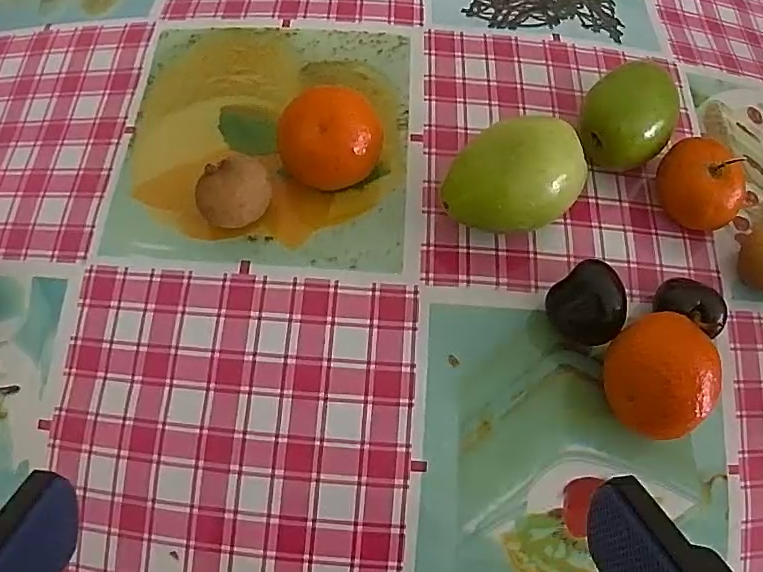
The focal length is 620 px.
(1) Which object, the smaller orange near 330,131 or the small brown fruit near 236,185, has the smaller real-world dimensions? Format: JSON
Solution: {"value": "small brown fruit"}
(2) Determine whether the small brown fruit near 236,185 must move left or right to become horizontally centred in the image. Format: JSON
Solution: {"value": "right"}
